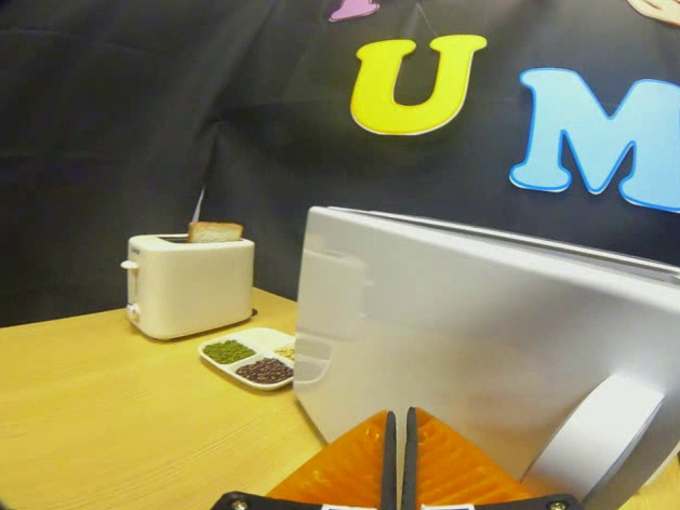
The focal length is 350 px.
Give the depth of the spot at (199, 444) relative to the camera. Reply in plain English.
It's 27.5 centimetres away.
How far would I have to move to get from the spot at (207, 119) to the spot at (199, 444) in a straight line? Reply in plain English.
Around 98.4 centimetres.
How far is it from the spot at (336, 483) over to the spot at (589, 235)? Reply in plain English.
It comes to 57.9 centimetres.
distance from camera to the spot at (301, 43)? Reply in plain English.
Roughly 86.6 centimetres from the viewpoint.
Can you tell me whether the spot at (207, 119) or the spot at (336, 483) is closer to the camera? Reply in plain English.
It looks like the spot at (336, 483) is nearer.
